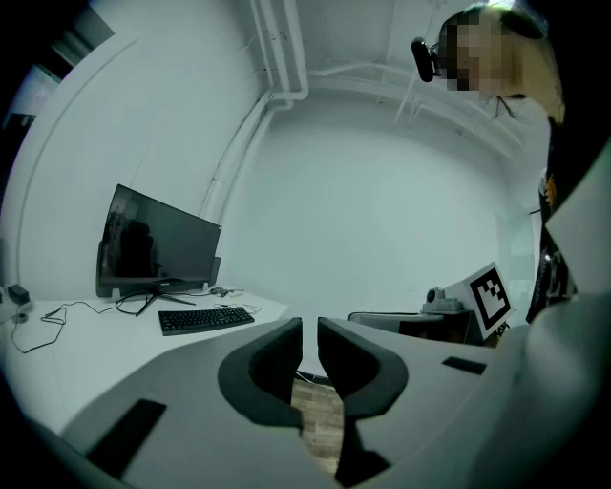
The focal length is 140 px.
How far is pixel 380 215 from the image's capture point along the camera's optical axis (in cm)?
118.5

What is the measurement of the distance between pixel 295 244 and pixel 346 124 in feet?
5.053

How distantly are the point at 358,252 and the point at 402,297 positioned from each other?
1.814 feet

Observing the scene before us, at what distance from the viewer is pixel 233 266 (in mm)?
1257

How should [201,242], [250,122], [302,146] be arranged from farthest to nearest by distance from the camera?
[302,146]
[250,122]
[201,242]

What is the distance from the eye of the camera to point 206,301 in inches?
29.00

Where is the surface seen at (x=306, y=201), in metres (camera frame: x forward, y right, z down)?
(1.272, -0.003, -0.391)

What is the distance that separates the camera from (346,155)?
1313 mm

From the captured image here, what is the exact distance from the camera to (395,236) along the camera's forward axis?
114.5 cm

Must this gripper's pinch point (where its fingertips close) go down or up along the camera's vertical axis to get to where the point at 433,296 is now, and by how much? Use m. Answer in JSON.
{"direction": "down", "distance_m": 0.021}

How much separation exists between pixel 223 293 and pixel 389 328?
3.548 ft

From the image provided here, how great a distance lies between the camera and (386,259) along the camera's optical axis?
112.9 centimetres

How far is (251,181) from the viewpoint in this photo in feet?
4.521

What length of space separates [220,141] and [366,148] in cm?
138.7

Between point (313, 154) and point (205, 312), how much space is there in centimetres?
158.5

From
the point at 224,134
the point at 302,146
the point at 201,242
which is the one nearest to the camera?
the point at 201,242

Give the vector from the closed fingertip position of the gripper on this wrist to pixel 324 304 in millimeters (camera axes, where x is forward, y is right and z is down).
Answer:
(1023, 130, 432)

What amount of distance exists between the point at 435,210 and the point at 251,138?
78.14 inches

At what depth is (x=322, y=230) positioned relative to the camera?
121.8 centimetres

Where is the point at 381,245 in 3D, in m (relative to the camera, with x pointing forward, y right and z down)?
(1.148, 0.629, 0.006)

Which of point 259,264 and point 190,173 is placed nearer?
point 190,173

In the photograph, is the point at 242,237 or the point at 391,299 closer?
the point at 391,299

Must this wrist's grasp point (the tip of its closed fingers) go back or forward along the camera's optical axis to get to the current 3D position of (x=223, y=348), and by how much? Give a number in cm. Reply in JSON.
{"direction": "back", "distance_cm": 5.3}

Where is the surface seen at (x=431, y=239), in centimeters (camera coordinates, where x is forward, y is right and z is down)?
(110.2, 116.2, -5.6)

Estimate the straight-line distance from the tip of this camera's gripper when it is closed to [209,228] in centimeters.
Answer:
88.0

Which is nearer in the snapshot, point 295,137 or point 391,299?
point 391,299

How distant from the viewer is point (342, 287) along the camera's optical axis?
1.136m
